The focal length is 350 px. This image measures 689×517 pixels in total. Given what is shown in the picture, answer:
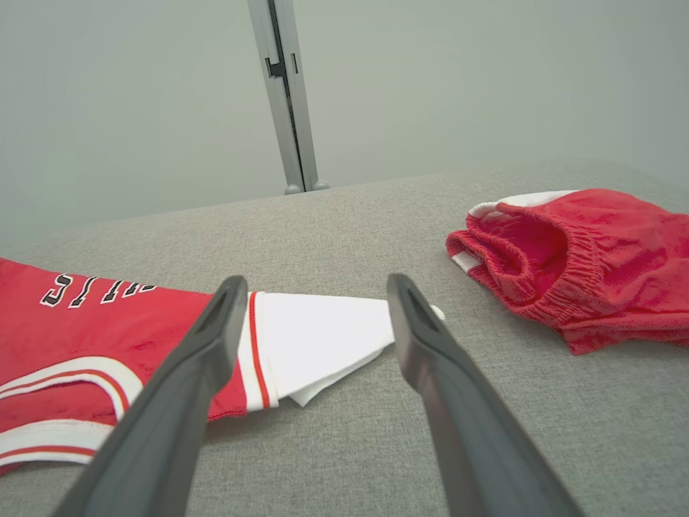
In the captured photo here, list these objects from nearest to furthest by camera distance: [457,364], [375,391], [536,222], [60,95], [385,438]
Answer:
1. [457,364]
2. [385,438]
3. [375,391]
4. [536,222]
5. [60,95]

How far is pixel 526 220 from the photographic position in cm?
24.9

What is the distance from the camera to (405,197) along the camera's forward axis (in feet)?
1.352

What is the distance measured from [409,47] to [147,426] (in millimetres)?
761

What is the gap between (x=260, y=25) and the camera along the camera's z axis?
0.636m

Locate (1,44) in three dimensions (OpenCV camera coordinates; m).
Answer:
(-0.670, -0.422, 0.592)

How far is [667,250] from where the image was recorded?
246 millimetres

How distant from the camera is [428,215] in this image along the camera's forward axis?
0.365 m

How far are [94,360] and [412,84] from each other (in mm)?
704

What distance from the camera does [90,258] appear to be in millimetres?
366

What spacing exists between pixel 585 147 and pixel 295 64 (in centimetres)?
63.2

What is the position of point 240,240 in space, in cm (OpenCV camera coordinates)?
(-10.8, -1.8, 35.8)

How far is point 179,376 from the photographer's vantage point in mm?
70

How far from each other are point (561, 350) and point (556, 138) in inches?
28.03

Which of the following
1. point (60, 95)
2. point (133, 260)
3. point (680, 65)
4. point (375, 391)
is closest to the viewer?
point (375, 391)

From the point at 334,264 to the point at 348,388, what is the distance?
0.120 m

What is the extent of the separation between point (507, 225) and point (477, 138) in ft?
1.936

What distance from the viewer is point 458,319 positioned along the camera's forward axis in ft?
0.812

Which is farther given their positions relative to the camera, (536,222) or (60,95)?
(60,95)

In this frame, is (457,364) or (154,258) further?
(154,258)

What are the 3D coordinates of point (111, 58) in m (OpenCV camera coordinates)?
(-0.455, -0.394, 0.634)

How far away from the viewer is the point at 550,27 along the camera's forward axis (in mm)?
667

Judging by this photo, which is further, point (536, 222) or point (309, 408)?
point (536, 222)
